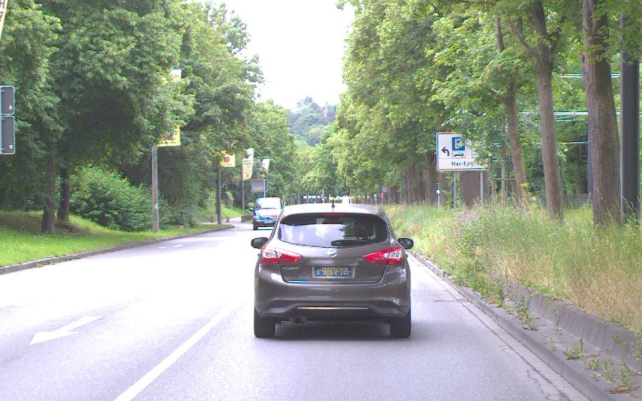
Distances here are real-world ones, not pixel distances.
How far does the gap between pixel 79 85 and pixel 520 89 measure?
22909 mm

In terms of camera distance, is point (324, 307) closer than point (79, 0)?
Yes

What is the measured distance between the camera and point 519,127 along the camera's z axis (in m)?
56.0

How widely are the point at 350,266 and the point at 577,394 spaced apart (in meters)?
5.19

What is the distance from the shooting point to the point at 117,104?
72996 mm

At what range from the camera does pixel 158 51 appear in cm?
6895

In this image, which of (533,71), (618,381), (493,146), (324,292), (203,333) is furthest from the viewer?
(493,146)

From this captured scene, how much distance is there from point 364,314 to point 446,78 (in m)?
41.7

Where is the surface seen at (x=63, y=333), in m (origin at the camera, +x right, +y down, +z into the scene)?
(-3.06, 1.56, 22.86)

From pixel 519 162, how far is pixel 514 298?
3065 cm

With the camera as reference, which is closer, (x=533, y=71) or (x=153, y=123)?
(x=533, y=71)

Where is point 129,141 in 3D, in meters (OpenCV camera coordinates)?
(-7.90, -2.41, 79.20)

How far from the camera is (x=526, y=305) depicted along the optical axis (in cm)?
2617

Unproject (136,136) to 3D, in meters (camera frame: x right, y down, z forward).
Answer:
(-7.19, -2.46, 74.89)

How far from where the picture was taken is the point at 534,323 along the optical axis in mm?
22731

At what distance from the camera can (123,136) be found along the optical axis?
73988 mm

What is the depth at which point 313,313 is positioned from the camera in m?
20.4

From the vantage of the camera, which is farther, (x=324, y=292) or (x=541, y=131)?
(x=541, y=131)

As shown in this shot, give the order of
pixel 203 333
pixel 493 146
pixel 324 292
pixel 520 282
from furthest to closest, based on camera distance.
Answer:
pixel 493 146 → pixel 520 282 → pixel 203 333 → pixel 324 292

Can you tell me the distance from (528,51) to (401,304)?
94.2ft

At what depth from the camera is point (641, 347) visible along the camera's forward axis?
52.6 feet

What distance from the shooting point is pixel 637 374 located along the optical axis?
49.4ft

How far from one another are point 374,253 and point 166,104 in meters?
50.3
